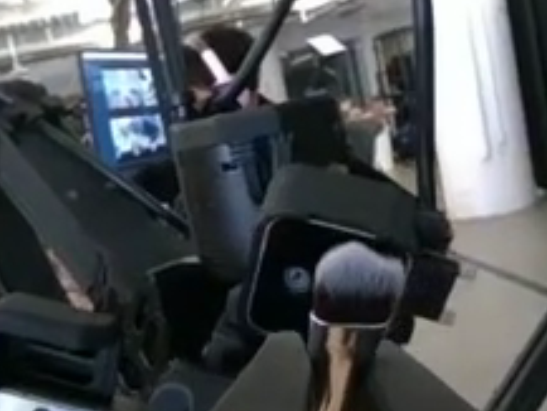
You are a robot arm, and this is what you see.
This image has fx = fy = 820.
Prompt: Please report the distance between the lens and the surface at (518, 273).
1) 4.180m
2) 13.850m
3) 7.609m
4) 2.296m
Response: 1) 4.180m

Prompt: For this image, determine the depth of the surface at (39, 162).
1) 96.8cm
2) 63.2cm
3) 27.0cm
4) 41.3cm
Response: 4) 41.3cm

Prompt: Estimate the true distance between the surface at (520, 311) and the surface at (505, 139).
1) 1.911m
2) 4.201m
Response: 1) 1.911m

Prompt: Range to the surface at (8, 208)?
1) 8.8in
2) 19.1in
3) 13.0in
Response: 2) 19.1in

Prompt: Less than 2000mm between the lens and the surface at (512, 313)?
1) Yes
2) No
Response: 2) No

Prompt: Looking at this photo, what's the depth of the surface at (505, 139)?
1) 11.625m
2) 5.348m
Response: 2) 5.348m

